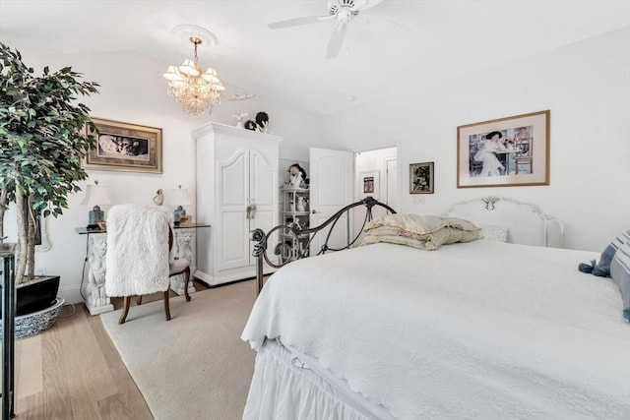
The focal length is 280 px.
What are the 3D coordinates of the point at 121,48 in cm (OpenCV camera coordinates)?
(-223, -186, 324)

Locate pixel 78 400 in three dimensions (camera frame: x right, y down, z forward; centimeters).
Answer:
(-132, 106, 156)

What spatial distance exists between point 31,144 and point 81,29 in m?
1.41

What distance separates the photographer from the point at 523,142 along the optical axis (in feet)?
10.1

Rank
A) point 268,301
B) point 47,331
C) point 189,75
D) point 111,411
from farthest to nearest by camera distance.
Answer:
1. point 189,75
2. point 47,331
3. point 111,411
4. point 268,301

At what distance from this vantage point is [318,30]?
9.08 feet

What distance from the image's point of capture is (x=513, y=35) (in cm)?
271

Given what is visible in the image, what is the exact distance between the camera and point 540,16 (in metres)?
2.44

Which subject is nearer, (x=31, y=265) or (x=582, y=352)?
(x=582, y=352)

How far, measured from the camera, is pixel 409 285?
3.14 ft

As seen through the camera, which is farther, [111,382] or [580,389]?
[111,382]

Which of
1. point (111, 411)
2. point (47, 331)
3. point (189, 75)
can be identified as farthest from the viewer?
point (189, 75)

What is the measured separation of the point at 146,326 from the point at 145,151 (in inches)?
83.0

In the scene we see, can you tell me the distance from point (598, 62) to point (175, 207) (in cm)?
485

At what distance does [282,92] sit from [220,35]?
1.55 m

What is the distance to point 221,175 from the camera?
3584 mm

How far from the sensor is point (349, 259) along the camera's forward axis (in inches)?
51.9

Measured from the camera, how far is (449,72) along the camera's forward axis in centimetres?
346

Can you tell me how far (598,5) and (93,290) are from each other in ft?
16.8

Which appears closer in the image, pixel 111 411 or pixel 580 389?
pixel 580 389

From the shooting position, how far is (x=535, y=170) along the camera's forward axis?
9.86ft

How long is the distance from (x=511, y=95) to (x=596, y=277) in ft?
9.26

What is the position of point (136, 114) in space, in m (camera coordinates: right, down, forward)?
(-2.17, -1.16, 3.41)
